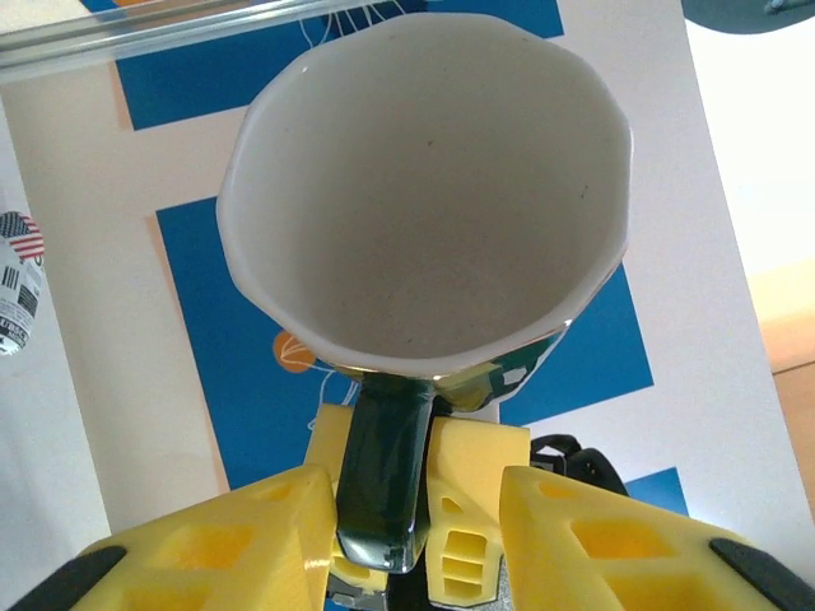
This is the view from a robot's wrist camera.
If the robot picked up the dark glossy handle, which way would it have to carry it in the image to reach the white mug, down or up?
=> Up
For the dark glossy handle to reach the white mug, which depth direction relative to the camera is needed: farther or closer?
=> Farther
